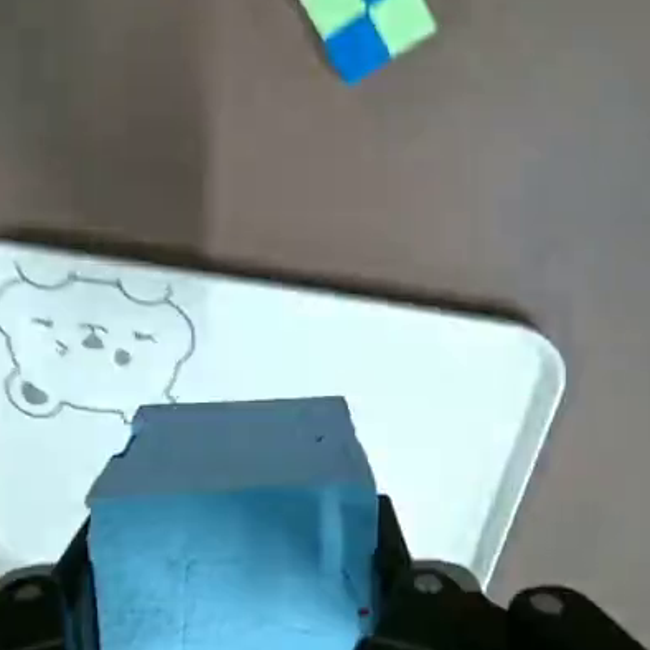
what sideways move puts the gripper in line with the blue foam block @ (233, 530) in centimeters?
left: 0.1 cm

